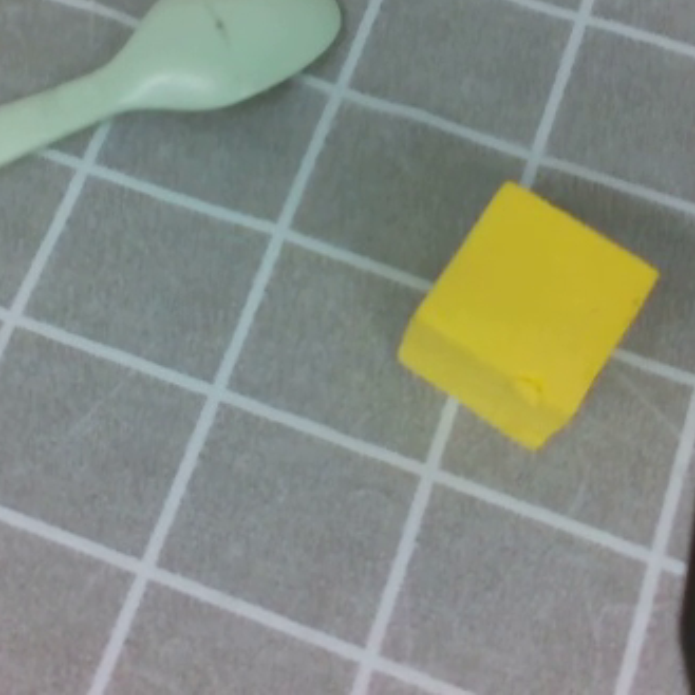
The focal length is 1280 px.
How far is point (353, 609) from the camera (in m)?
0.260
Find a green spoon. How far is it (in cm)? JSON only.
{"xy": [227, 34], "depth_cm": 29.3}
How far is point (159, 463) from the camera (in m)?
0.271
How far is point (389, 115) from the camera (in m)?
0.302
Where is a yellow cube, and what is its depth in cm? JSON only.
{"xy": [518, 326], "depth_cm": 24.6}
